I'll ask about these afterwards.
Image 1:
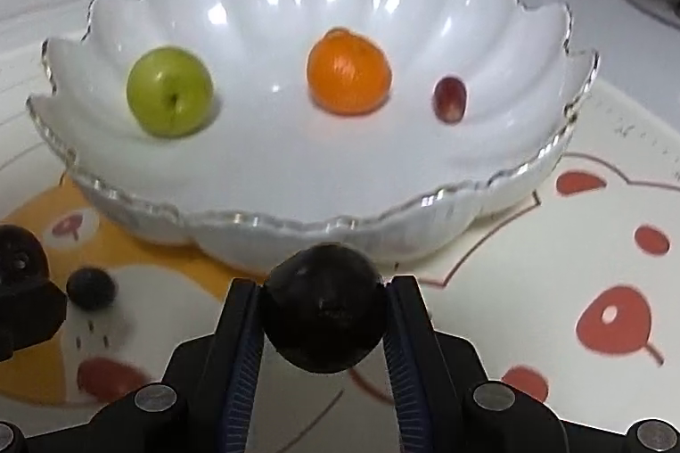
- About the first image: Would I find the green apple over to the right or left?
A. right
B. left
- B
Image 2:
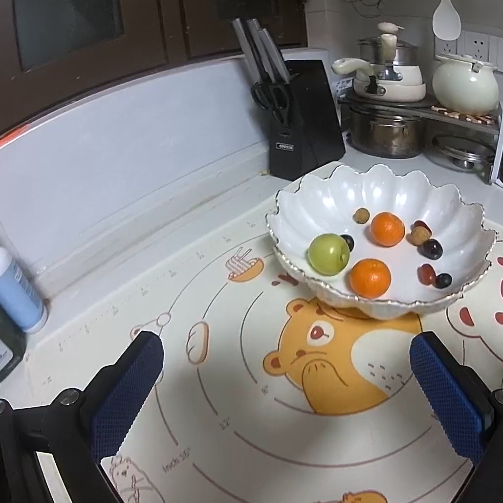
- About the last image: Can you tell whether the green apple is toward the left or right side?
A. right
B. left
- A
